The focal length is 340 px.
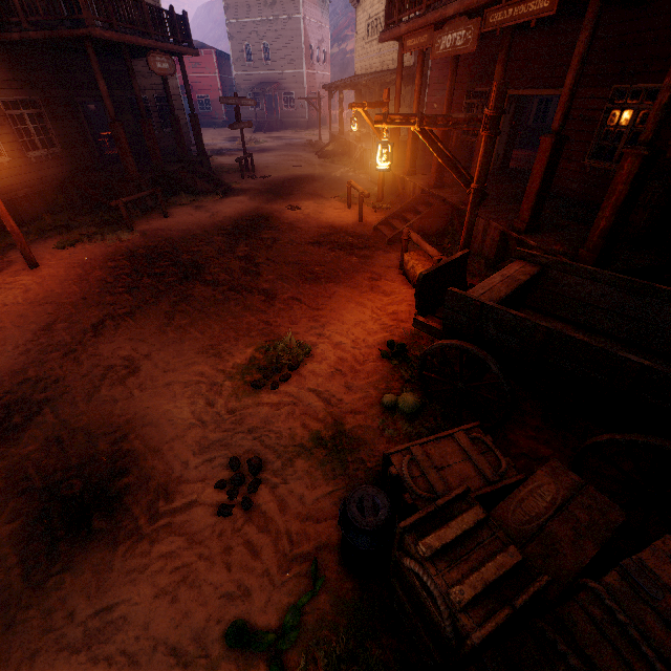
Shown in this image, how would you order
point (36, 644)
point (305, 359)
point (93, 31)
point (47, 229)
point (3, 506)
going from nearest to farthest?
point (36, 644) < point (3, 506) < point (305, 359) < point (93, 31) < point (47, 229)

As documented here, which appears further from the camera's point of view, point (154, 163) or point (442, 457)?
point (154, 163)

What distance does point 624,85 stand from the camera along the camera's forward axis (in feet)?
23.1

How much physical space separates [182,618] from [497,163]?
13.4m

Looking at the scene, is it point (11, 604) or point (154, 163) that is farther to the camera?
point (154, 163)

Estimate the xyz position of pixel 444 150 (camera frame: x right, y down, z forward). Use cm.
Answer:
(150, -256, 464)

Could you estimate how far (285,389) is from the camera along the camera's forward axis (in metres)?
4.65

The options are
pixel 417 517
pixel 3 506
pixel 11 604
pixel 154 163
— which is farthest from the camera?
pixel 154 163

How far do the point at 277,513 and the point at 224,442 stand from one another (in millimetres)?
1123

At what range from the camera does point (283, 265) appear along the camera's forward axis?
7992 mm

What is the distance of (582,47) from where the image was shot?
513cm

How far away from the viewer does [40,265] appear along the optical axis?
8.22 meters

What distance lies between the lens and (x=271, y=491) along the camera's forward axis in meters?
3.48

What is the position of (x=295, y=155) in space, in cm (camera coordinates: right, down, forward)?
(-264, -1177, 2197)

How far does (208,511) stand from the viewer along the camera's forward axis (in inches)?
131

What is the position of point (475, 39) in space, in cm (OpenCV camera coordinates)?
(274, -581, 658)

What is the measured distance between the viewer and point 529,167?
1234 centimetres

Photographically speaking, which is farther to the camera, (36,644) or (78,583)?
(78,583)

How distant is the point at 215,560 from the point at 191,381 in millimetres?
2511

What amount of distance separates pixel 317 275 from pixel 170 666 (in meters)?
6.42

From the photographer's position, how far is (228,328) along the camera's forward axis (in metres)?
5.91

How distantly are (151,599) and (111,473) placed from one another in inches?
58.2

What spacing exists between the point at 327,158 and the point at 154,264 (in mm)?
15206
